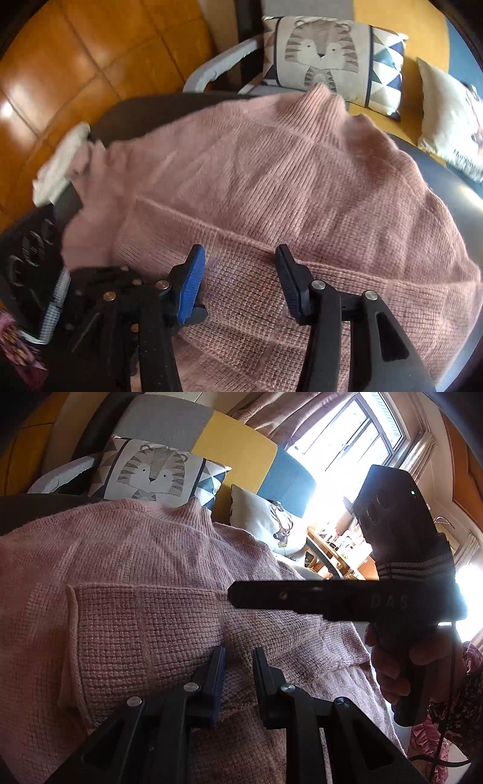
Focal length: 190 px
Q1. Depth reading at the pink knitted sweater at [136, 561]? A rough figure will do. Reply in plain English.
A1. The camera sees the pink knitted sweater at [136, 561] at a depth of 14 centimetres.

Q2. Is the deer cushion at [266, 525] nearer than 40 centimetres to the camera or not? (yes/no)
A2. no

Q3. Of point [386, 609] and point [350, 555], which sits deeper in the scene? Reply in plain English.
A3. Of point [386, 609] and point [350, 555], the more distant from the viewpoint is point [350, 555].

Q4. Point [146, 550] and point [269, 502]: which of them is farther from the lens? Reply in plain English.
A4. Of the pair point [146, 550] and point [269, 502], the one farther out is point [269, 502].

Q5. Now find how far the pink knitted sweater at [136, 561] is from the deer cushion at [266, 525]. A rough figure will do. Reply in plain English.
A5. Measured in 3D, the distance from the deer cushion at [266, 525] to the pink knitted sweater at [136, 561] is 70 centimetres.

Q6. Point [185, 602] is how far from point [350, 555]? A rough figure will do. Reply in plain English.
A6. Straight-line distance, point [350, 555] to point [185, 602]: 158 centimetres.

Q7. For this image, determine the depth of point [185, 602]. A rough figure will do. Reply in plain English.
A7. From where the picture was taken, point [185, 602] is about 12 centimetres away.

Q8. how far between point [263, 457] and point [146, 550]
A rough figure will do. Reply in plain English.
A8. The distance from point [263, 457] to point [146, 550] is 86 centimetres.

